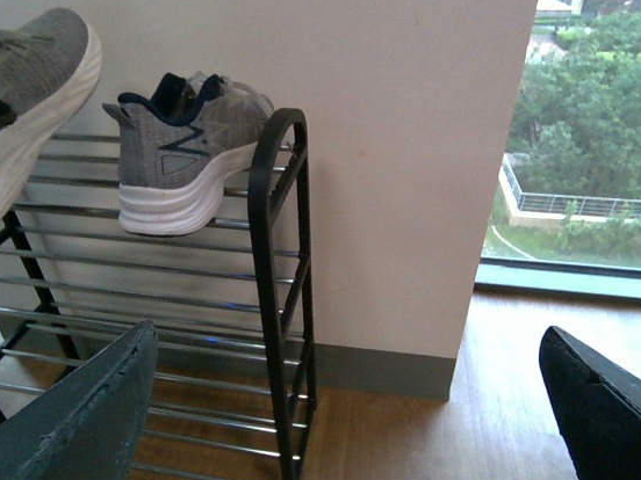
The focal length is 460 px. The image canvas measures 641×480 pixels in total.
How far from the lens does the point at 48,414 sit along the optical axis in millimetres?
68

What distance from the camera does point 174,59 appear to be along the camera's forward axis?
564 mm

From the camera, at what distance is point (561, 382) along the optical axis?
0.093 m

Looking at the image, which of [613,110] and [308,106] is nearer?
[308,106]

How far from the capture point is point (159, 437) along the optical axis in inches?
32.78

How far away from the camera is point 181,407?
0.876 m

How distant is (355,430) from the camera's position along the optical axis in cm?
85.0

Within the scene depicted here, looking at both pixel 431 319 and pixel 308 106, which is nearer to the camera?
pixel 308 106

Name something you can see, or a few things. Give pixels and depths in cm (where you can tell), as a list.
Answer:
- white railing (590,204): 113.7 cm
- low window (614,146)

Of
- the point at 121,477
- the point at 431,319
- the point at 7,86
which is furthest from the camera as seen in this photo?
the point at 431,319

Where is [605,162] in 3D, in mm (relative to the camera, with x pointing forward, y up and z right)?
(1066, 178, 656)

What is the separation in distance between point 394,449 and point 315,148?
0.552 m

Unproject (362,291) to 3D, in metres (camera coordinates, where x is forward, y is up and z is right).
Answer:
(0.747, -0.083, 0.068)

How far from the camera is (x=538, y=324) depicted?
1.107 m

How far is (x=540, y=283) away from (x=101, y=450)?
129.4 cm

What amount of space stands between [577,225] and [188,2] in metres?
1.062

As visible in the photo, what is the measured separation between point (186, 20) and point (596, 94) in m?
0.857

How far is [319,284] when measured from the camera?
2.452 feet
